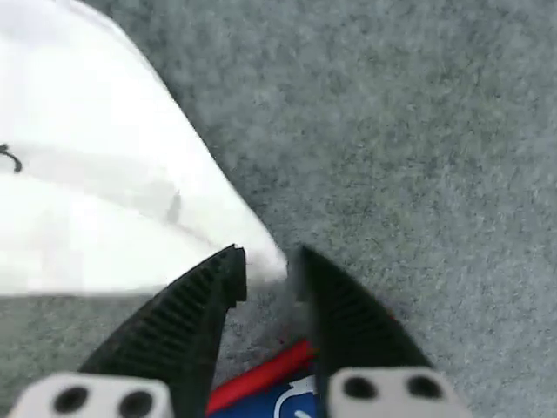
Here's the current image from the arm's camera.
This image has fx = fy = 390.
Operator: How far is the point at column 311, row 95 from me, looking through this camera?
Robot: 17.5 cm.
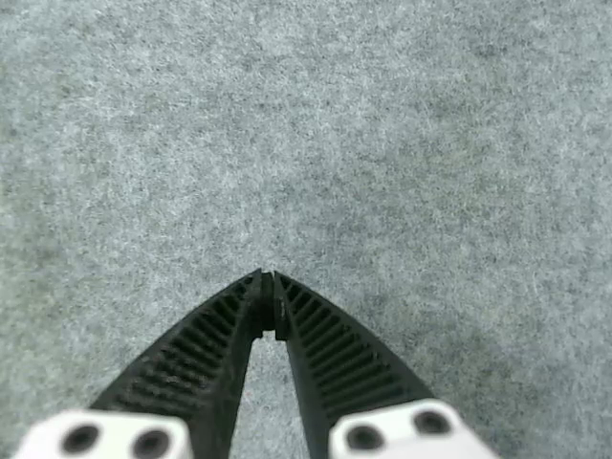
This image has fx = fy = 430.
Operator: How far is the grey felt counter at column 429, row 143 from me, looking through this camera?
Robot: 16.4 cm.
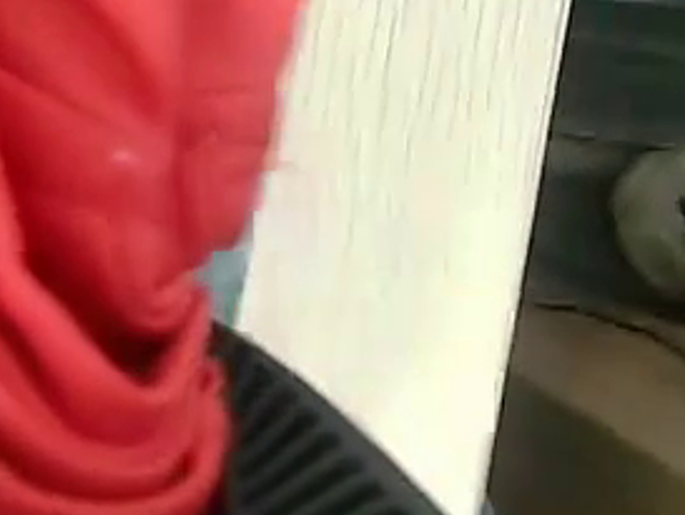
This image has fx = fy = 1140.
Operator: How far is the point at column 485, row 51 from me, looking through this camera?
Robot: 16.5 cm.
